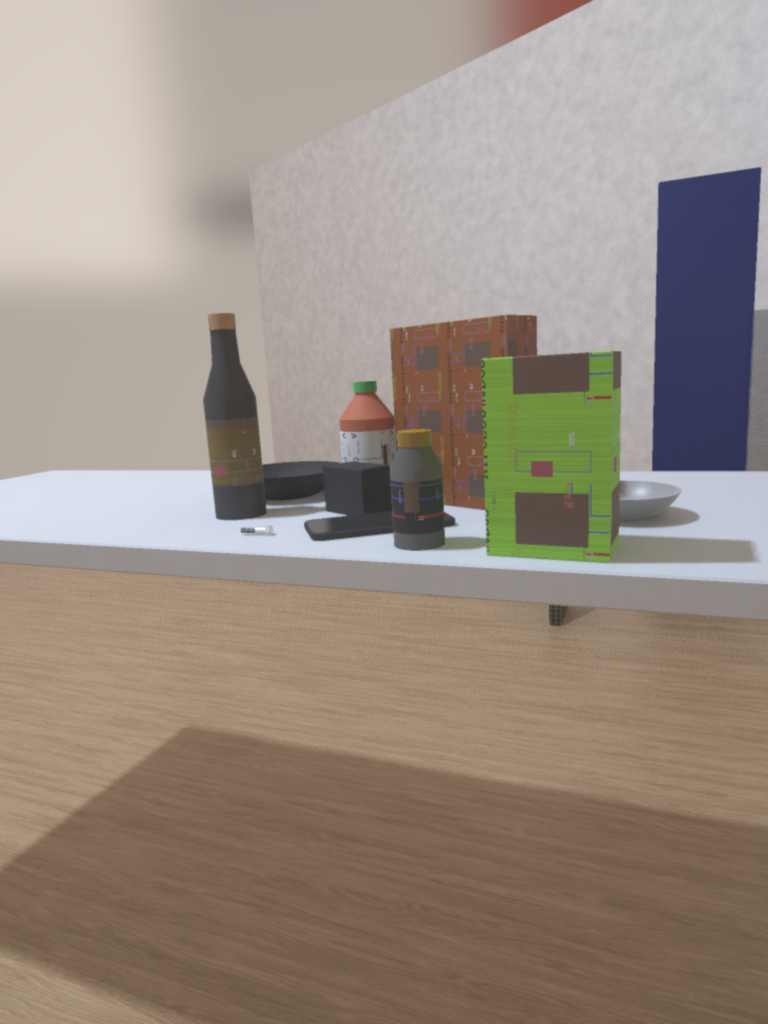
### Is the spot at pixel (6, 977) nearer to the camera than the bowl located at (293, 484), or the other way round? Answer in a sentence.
Pretty sure it's the bowl located at (293, 484).

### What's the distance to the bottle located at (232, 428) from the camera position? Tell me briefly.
Depth: 760mm.

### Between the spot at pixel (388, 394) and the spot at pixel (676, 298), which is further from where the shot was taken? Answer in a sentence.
The spot at pixel (388, 394) is the more distant one.

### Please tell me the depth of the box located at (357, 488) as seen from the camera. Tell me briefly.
Depth: 749mm.

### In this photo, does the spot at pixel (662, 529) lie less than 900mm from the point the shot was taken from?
Yes.

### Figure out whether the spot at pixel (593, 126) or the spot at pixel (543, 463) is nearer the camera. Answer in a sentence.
The spot at pixel (543, 463) is the nearer one.

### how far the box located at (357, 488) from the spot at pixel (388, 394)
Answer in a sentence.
It comes to 4002mm.

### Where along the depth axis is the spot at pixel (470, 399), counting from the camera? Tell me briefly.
743mm or so.

